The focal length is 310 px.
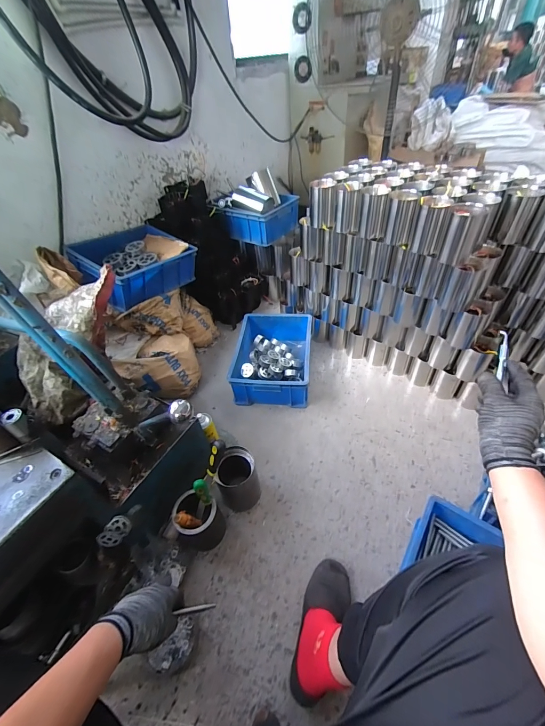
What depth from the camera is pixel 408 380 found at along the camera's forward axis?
1238 millimetres

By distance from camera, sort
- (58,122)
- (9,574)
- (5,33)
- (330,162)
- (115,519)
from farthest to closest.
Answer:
(330,162) > (58,122) > (5,33) > (115,519) > (9,574)

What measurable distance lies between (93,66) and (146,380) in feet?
3.44

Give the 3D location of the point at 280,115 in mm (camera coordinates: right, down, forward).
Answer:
(47, -1515, 1923)

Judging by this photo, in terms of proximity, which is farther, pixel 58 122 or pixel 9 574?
pixel 58 122

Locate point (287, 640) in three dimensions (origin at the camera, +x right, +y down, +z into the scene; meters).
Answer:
(0.035, 0.640, 0.725)

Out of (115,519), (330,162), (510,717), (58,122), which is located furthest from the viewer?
(330,162)

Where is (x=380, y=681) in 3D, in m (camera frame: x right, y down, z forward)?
(0.137, 0.404, 0.399)

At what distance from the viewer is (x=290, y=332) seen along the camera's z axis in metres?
1.41

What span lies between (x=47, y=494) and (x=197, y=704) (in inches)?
21.89

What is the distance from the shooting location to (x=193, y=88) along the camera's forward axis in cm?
134.7

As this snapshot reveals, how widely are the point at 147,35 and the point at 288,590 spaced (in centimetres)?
186.0

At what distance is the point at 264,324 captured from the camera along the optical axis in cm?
138.0

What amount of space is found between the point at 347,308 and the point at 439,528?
30.81 inches

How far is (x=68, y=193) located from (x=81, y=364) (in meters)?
0.81

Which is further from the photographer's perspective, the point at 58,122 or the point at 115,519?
the point at 58,122

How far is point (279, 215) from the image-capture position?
4.642 ft

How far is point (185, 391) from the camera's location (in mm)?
1220

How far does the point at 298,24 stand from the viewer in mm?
1720

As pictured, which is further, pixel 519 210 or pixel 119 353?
pixel 119 353

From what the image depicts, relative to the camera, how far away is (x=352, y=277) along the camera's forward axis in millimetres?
1138

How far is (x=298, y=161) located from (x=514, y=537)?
232.0cm

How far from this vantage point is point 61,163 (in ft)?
3.43
